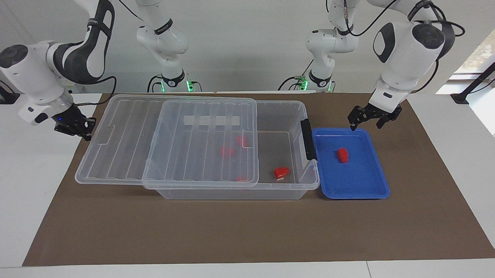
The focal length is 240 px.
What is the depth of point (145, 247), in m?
0.806
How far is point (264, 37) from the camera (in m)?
1.670
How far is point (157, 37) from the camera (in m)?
1.076
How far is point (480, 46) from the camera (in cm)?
178.8
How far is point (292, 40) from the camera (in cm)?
169.5
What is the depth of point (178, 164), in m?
0.785
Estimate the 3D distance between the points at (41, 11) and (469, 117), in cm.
248.3
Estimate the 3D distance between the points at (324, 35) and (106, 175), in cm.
106.9
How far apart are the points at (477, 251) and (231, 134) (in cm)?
94.9
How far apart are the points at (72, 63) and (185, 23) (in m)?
1.104
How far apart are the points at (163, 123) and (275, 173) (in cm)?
48.0
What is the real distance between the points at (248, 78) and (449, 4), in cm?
141.8
